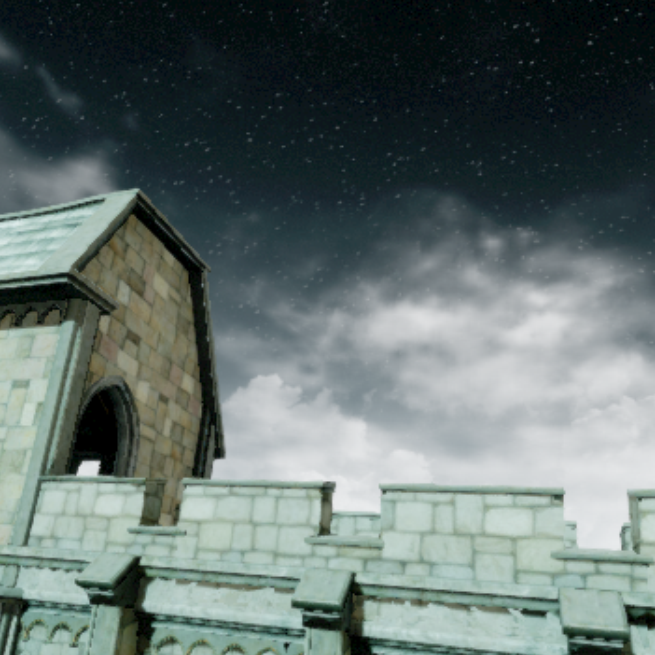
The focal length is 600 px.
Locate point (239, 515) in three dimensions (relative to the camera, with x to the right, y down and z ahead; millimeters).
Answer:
(-1334, 2893, 8675)

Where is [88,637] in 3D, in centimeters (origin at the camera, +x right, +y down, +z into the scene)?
(-353, 459, 814)

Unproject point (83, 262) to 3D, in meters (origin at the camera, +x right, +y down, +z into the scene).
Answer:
(-4.73, -1.16, 11.71)

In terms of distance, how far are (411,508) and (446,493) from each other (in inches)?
20.7

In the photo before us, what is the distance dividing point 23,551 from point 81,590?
131 cm

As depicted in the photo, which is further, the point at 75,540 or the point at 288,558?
the point at 75,540

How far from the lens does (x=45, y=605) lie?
9.03 meters

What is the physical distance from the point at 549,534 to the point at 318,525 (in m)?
3.11

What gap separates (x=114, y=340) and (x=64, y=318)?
1497mm

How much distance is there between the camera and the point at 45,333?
38.0 feet

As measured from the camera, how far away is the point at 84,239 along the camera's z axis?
1209 centimetres

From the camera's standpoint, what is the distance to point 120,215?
12.9 metres

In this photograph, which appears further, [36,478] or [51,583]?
[36,478]

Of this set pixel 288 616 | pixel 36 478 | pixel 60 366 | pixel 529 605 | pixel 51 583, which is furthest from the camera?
pixel 60 366

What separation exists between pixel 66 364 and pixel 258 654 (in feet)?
20.9

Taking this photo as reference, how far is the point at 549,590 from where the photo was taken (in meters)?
6.92

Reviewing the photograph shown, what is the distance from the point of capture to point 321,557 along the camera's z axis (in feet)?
26.4

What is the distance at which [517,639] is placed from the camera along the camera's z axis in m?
6.90

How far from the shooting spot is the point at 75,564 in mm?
9042

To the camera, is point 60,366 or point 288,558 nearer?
point 288,558

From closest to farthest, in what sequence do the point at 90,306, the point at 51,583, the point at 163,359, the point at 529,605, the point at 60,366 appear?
the point at 529,605 → the point at 51,583 → the point at 60,366 → the point at 90,306 → the point at 163,359

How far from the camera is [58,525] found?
31.4 feet

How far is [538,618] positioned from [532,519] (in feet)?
3.97
